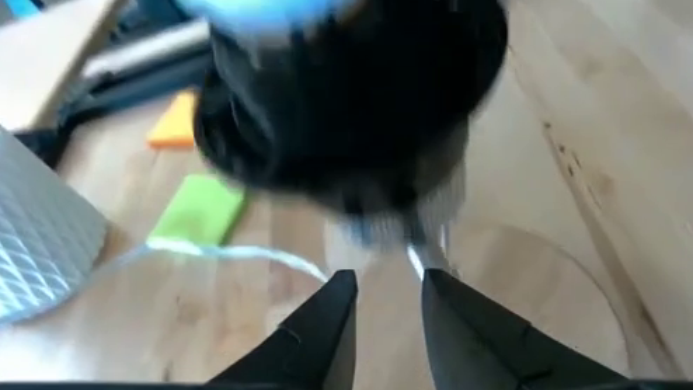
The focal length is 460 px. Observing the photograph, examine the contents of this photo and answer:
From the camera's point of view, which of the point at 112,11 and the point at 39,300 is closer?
the point at 39,300

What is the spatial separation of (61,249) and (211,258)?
0.403 feet

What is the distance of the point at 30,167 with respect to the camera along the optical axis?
34.6cm

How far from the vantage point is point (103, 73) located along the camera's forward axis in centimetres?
60.6

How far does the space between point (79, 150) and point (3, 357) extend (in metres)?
0.257

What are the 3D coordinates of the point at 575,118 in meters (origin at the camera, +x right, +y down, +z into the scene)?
(0.170, -0.057, 0.334)

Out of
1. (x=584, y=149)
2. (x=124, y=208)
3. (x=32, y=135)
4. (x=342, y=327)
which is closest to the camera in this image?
(x=342, y=327)

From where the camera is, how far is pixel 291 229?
34.9 centimetres

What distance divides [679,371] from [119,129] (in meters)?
0.560

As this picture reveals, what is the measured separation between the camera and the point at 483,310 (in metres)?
0.079

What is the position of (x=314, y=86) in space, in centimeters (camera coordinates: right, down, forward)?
(-0.5, -1.6, 6.7)

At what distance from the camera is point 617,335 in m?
0.228

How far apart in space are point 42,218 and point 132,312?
0.100 m

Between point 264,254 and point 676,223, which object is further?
point 264,254

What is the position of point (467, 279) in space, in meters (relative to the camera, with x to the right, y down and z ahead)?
(0.074, 0.052, 0.275)

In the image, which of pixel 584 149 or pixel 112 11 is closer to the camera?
pixel 584 149

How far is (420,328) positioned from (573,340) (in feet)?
0.270

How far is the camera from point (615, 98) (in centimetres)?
33.5

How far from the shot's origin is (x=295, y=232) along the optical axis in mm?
346

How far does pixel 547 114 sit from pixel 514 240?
119mm

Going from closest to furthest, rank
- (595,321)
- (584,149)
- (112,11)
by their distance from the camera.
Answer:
1. (595,321)
2. (584,149)
3. (112,11)

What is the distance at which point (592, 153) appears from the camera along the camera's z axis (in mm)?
308

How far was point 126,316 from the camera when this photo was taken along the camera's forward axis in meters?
0.344
